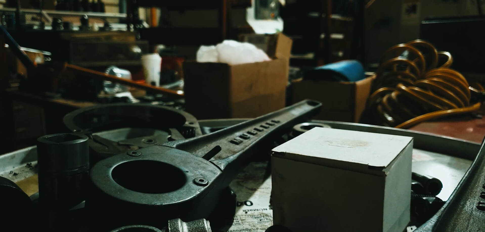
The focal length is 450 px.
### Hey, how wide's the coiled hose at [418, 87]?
Approx. 0.33 m

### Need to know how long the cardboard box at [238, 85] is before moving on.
Approx. 0.31 m

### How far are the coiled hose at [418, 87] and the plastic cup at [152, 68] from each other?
Approx. 1.06 m

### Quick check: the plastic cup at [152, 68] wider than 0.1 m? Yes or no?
No

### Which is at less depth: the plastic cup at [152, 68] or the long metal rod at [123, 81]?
The long metal rod

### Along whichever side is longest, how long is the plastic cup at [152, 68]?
Approx. 0.14 m

